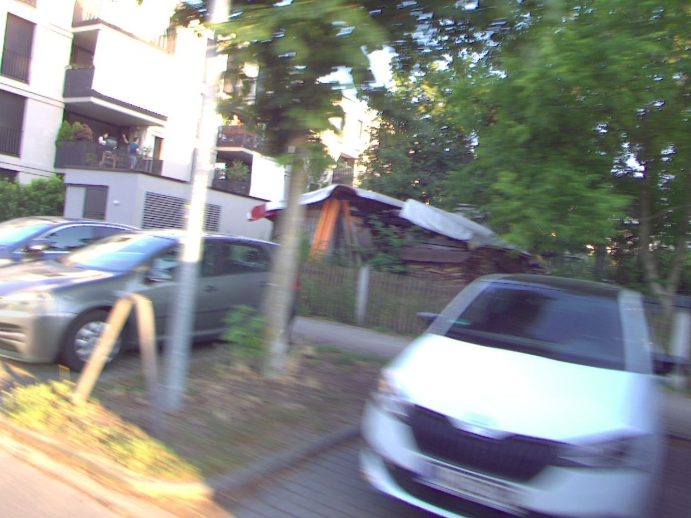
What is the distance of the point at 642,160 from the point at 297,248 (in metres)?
8.56

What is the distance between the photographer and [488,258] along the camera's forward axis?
1361 cm

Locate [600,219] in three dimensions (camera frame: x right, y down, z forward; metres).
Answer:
(4.13, -0.61, 8.81)

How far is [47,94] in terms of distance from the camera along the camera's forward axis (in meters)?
23.8

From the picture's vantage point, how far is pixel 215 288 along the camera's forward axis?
271 inches

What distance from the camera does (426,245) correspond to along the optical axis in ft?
46.4

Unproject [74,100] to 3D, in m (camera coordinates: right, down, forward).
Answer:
(-11.22, -6.35, 23.90)

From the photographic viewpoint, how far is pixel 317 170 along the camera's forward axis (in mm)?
5928

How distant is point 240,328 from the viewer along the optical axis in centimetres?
561

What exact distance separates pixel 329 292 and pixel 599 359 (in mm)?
7744

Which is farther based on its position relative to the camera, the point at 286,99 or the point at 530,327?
the point at 286,99

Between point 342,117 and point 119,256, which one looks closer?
point 342,117

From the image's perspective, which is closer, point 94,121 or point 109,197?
point 109,197

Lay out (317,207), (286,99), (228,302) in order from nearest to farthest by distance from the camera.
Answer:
(286,99), (228,302), (317,207)

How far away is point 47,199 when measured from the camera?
17157 mm

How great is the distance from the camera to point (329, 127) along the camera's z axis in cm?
536

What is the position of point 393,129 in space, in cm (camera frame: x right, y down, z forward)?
(58, -148, 659)

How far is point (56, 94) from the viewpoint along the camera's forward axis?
79.4 ft

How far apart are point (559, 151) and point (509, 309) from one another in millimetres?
5632

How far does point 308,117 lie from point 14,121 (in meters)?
22.4

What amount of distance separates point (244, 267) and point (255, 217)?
7486 mm

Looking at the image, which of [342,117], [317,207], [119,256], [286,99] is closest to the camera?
[286,99]

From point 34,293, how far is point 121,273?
34.3 inches
